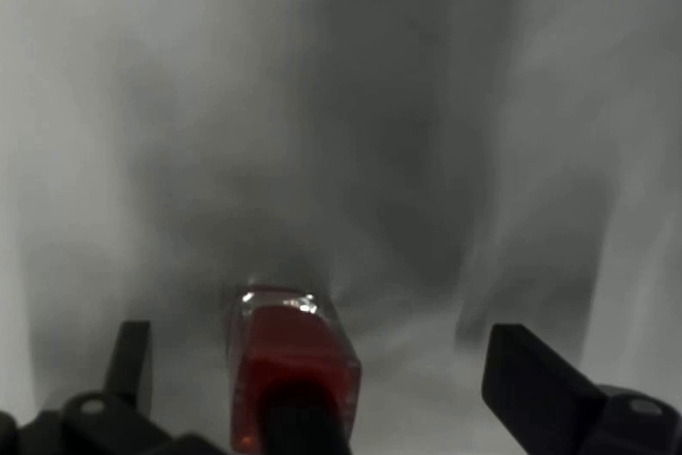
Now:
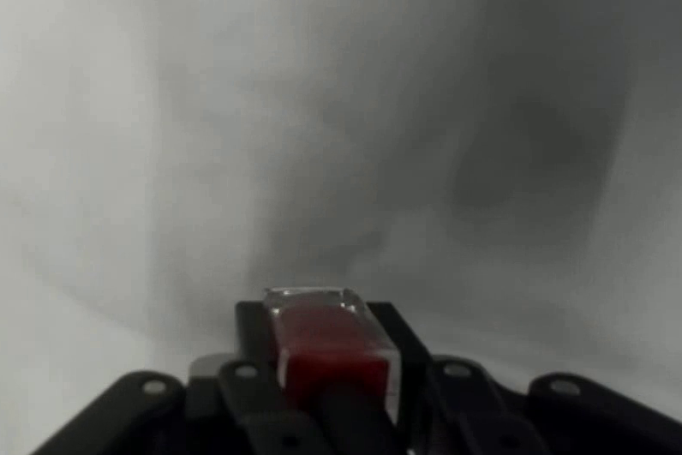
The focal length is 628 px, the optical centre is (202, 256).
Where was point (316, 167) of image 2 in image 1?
[340, 276]
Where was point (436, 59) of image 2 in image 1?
[472, 140]
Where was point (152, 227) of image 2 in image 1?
hidden
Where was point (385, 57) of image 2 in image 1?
[413, 143]
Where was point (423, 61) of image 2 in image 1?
[457, 143]
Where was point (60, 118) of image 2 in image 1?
[13, 249]
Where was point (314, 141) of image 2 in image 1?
[335, 247]
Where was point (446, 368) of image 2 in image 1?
on the gripper
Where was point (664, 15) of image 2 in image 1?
out of view
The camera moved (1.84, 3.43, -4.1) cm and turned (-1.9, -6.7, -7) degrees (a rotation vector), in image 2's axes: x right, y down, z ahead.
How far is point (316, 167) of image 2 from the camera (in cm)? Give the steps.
In image 1: (340, 276)
Lens distortion: small
Corrected for the turn = (340, 276) rotated by (1.9, 6.7, 7) degrees = (417, 277)
Disparity in y = 277 − 167 = 110 px
Pixels from centre = 277 − 256 = 21 px
Depth = (focal length × move down − pixels from centre × move ahead) / disparity = (628 × 3.43 − 21 × (-4.1)) / 110 = (2154.04 − (-86.1)) / 110 = 2240.14 / 110 = 20.4 cm
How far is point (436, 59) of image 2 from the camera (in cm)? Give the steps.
In image 1: (472, 140)
Lens distortion: small
Corrected for the turn = (472, 140) rotated by (1.9, 6.7, 7) degrees = (581, 151)
Disparity in x = 581 − 436 = 145 px
Pixels from centre = 581 − 202 = 379 px
Depth = (focal length × move right − pixels from centre × move ahead) / disparity = (628 × 1.84 − 379 × (-4.1)) / 145 = (1155.52 − (-1553.9)) / 145 = 2709.42 / 145 = 18.7 cm
